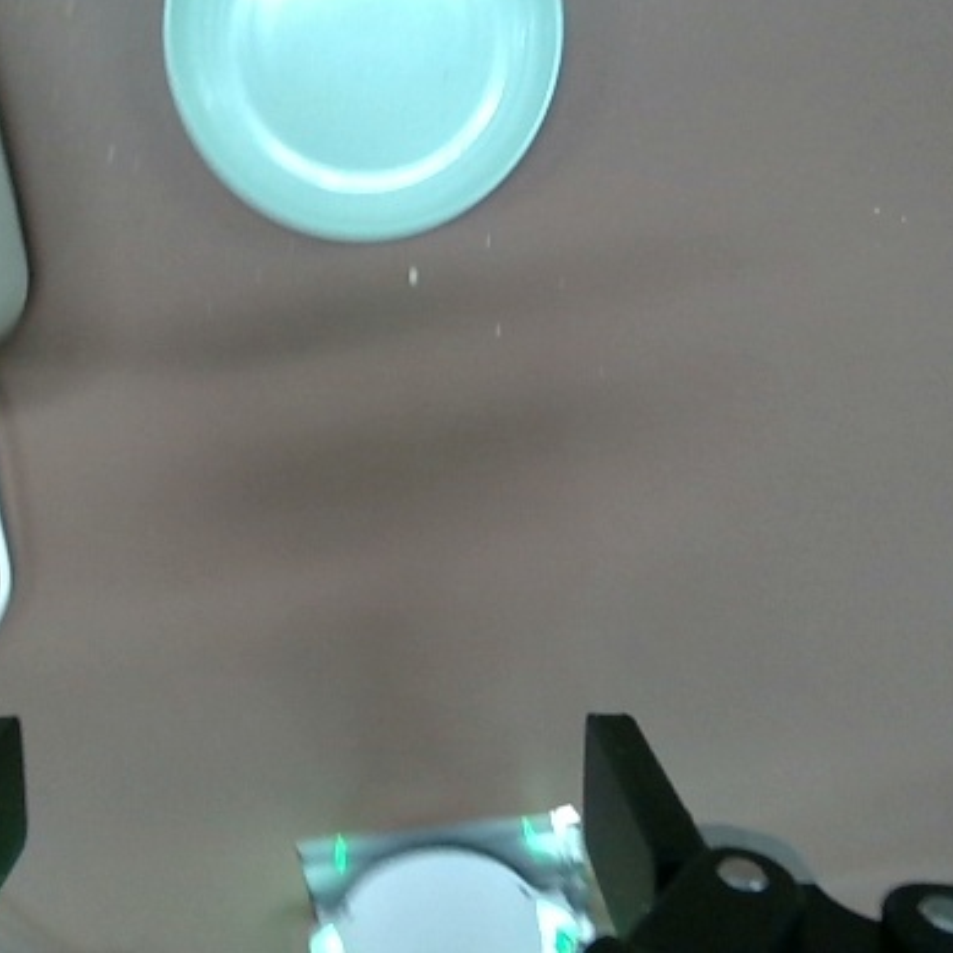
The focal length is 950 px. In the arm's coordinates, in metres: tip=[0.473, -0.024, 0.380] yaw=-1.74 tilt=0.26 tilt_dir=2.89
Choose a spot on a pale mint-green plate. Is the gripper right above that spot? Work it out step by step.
Pale mint-green plate: at (363, 3)
Where the gripper would land: (364, 250)
Error right in the picture: about 0.001 m
Error up in the picture: about 0.129 m
Picture right, in the arm's axes = (cos(yaw), sin(yaw)) = (cos(-1.74), sin(-1.74)) = (-0.168, -0.986)
Picture up, in the arm's axes = (-sin(yaw), cos(yaw)) = (0.986, -0.168)
Move = error right * picture right + error up * picture up = 0.001 * (-0.168, -0.986) + 0.129 * (0.986, -0.168) = (0.127, -0.023) m
Goal = tip + move = (0.473, -0.024) + (0.127, -0.023) = (0.600, -0.047) m
Length of the move = sqrt(0.127^2 + (-0.023)^2) = 0.129 m
Lined up (within 0.02 m)? 0.129 >= 0.02, so no
